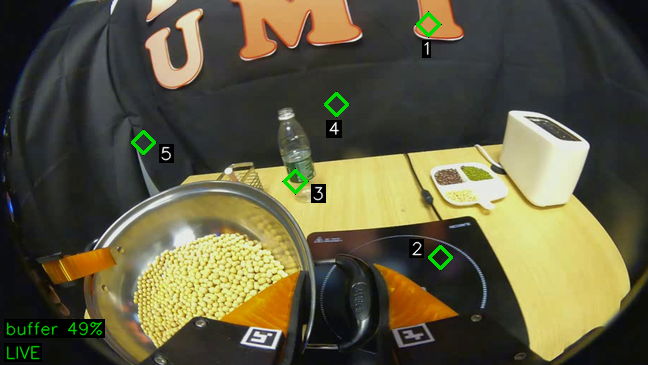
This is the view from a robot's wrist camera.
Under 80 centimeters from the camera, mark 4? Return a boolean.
True
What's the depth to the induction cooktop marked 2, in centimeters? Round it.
25 centimeters.
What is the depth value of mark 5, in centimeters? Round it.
64 centimeters.
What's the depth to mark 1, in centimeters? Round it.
43 centimeters.
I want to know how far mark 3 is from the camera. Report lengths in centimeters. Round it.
49 centimeters.
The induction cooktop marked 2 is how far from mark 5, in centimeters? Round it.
96 centimeters.
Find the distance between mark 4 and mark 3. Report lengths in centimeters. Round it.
30 centimeters.
